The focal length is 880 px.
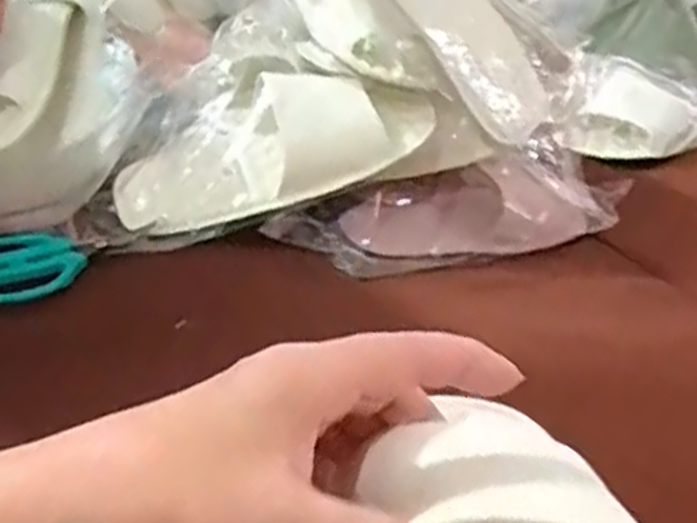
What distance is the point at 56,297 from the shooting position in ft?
1.99

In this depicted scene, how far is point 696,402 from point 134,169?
1.508 ft

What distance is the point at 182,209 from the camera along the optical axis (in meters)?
0.69

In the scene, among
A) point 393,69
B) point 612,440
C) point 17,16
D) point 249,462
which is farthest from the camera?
point 393,69

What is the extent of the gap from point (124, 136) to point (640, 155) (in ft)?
1.87

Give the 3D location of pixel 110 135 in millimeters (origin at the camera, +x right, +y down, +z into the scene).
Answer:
(-196, -104, 720)

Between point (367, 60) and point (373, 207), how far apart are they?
0.12 meters

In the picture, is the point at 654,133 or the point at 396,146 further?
the point at 654,133

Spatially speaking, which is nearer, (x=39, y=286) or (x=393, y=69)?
(x=39, y=286)

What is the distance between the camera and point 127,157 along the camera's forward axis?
710mm

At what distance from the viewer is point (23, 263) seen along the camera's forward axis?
0.62m

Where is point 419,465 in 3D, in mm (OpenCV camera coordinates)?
(23, 65, 284)

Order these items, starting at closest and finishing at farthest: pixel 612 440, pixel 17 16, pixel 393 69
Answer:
pixel 612 440 → pixel 17 16 → pixel 393 69

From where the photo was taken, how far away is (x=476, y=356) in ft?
0.93

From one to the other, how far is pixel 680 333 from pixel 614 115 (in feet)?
1.28

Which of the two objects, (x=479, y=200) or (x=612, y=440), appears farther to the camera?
(x=479, y=200)

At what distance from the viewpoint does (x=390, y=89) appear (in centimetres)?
76.2

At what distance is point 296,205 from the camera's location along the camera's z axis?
707mm

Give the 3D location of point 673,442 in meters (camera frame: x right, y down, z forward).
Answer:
(0.218, 0.121, 0.606)

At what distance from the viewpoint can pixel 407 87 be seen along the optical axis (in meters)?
0.74

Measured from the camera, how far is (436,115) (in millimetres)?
738

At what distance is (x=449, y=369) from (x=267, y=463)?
0.07 metres

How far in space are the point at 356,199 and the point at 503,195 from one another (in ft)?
0.44
